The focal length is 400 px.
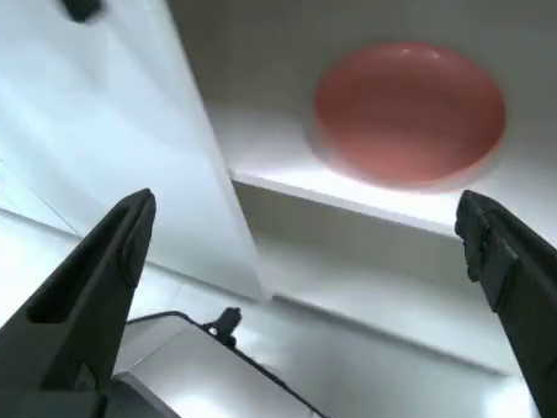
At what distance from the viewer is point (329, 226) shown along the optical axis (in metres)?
0.620

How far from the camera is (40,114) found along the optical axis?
35.5 centimetres

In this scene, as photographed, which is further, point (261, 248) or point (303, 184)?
point (261, 248)

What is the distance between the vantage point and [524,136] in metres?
0.324

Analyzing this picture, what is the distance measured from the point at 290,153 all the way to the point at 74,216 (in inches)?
15.62

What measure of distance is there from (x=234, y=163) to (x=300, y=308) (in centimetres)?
38.5

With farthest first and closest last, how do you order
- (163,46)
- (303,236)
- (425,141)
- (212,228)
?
(303,236) > (212,228) > (425,141) > (163,46)

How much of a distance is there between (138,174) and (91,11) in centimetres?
17.0

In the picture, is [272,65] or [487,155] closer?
[487,155]

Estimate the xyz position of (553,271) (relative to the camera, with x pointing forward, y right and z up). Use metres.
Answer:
(0.089, 0.062, -0.014)

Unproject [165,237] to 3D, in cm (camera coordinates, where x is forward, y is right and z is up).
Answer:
(49.6, -13.8, -3.6)

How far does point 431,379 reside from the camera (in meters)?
0.587

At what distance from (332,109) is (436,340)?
34.1cm

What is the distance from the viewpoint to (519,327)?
0.092m

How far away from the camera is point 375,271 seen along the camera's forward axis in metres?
0.572

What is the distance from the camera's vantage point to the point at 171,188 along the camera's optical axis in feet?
1.251

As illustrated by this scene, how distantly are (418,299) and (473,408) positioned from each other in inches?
7.14

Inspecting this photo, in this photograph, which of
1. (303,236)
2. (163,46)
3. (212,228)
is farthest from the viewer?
(303,236)

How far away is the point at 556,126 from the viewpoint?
1.061 feet

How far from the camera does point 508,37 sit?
386mm

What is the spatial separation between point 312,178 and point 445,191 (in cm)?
10.5

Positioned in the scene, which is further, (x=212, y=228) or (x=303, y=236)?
(x=303, y=236)

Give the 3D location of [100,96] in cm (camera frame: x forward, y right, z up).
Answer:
(29.7, -13.1, 8.2)
